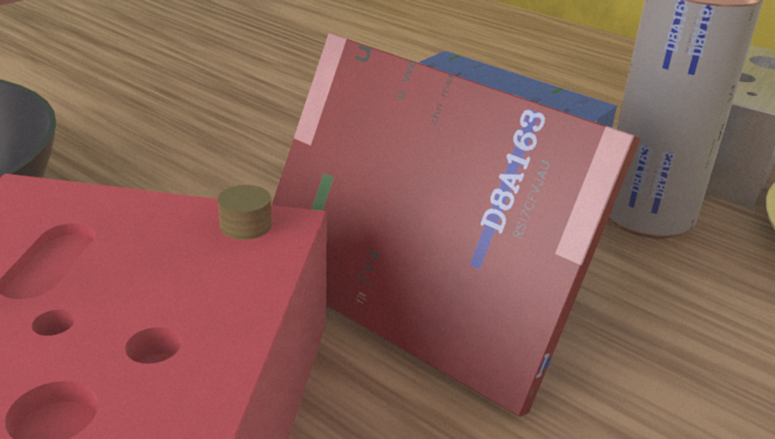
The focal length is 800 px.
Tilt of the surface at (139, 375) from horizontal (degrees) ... 0
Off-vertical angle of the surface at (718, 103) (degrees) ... 0
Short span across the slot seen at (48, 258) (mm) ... 20
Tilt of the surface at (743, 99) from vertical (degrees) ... 89
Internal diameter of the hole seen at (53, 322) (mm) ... 13
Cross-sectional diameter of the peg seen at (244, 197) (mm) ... 20
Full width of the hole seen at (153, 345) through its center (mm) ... 17
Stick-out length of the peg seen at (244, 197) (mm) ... 13
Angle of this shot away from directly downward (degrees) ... 58
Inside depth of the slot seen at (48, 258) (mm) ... 5
